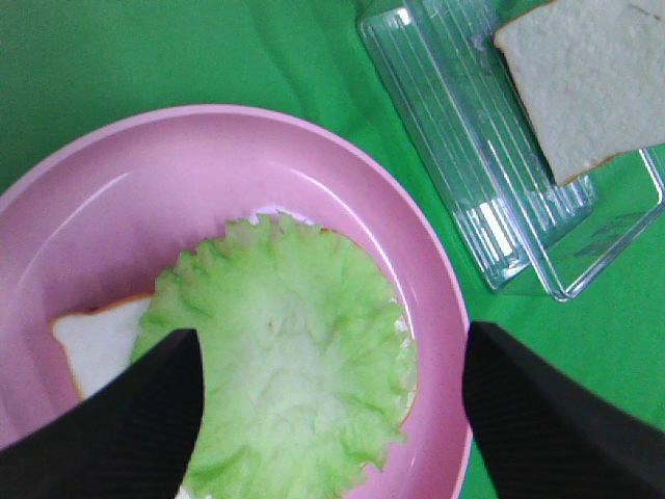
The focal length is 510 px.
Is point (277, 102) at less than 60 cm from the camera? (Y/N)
Y
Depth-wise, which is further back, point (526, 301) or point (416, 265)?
point (526, 301)
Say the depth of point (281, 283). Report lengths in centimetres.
20.4
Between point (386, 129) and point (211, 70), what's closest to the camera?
point (211, 70)
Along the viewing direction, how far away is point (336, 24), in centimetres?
27.9
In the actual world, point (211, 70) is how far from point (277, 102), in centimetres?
3.4
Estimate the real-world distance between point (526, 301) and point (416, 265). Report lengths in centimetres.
10.1
